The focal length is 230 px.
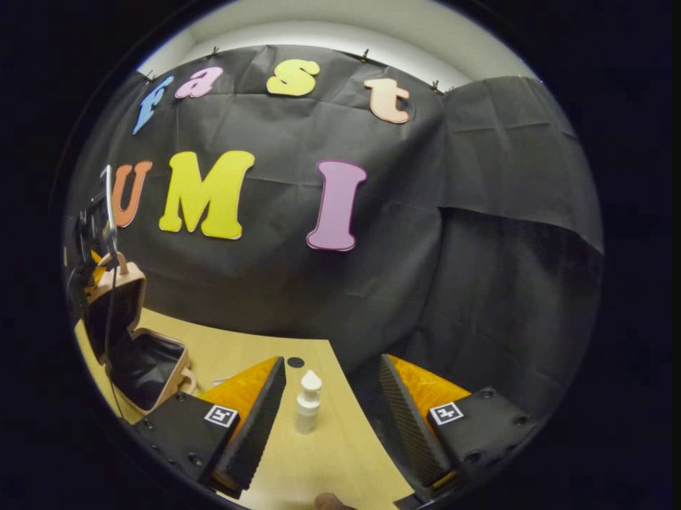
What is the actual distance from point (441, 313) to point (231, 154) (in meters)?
1.016

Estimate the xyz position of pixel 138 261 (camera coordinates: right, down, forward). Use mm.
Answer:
(-730, 3, 610)

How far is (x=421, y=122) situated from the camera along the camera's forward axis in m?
0.797

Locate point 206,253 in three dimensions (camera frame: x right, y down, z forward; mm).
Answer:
(-442, -17, 683)

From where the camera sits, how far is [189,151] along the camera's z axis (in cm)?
61.1

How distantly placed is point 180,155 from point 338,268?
2.435ft

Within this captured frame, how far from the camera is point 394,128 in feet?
2.526

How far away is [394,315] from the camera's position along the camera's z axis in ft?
2.967

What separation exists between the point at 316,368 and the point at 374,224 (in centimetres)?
58.5

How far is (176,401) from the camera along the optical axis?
0.057 meters

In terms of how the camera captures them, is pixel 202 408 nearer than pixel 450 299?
Yes

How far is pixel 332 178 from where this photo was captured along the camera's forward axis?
0.741 meters

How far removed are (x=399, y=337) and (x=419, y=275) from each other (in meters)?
0.319

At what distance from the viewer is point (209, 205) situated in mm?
665

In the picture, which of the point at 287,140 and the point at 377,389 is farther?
the point at 377,389

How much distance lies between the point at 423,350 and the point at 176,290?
3.300 ft

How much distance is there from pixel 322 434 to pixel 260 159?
2.952ft

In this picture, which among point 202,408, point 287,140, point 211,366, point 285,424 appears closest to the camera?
point 202,408

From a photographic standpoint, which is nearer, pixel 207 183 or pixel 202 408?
pixel 202 408

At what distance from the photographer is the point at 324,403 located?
48.1 cm

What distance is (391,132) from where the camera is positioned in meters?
0.767

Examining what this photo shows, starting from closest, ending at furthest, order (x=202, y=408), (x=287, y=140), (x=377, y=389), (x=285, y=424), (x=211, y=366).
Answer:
1. (x=202, y=408)
2. (x=285, y=424)
3. (x=211, y=366)
4. (x=287, y=140)
5. (x=377, y=389)

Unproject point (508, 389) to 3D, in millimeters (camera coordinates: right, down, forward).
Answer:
(584, 491, 499)
